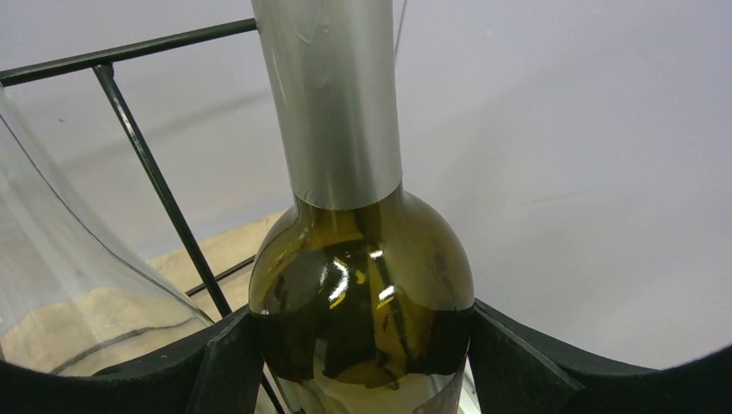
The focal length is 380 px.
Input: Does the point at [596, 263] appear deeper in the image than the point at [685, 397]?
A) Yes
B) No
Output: A
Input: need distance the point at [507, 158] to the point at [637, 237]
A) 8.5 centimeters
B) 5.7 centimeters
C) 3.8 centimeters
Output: A
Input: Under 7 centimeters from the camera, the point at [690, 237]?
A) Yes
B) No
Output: B
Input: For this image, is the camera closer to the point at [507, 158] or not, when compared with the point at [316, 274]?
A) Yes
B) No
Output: B
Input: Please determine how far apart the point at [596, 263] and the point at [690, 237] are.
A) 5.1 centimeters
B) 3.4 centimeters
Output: A
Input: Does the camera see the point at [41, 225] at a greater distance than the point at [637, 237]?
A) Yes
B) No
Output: A
